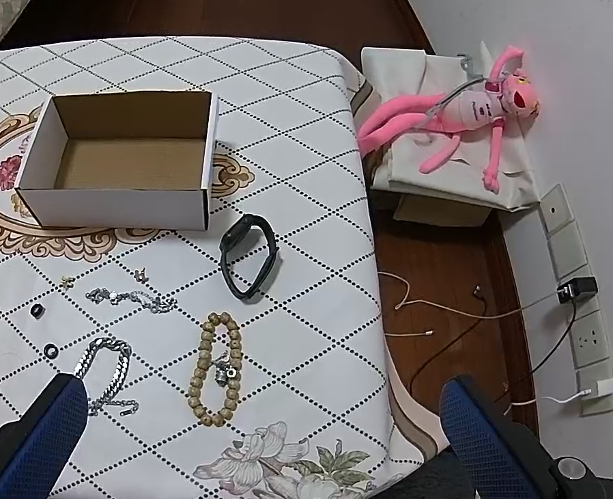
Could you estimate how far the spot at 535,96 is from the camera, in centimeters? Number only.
73.4
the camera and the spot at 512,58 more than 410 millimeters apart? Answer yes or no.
Yes
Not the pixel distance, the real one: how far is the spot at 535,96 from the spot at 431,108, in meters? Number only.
0.230
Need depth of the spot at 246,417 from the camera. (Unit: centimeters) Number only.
32.7
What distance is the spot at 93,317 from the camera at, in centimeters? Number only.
33.7
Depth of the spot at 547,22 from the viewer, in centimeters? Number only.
67.6
